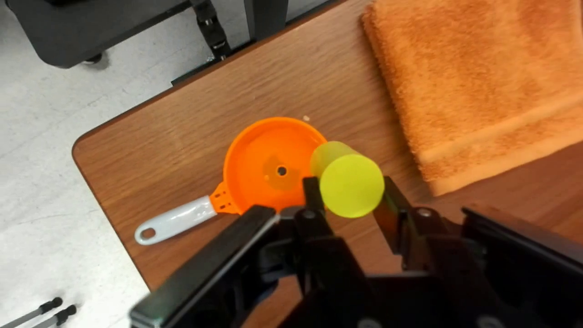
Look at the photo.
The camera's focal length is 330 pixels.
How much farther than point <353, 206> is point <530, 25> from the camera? Roughly 121 mm farther from the camera.
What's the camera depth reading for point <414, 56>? 263 mm.
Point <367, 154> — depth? 291 mm from the camera.
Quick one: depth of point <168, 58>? About 980 mm from the camera.
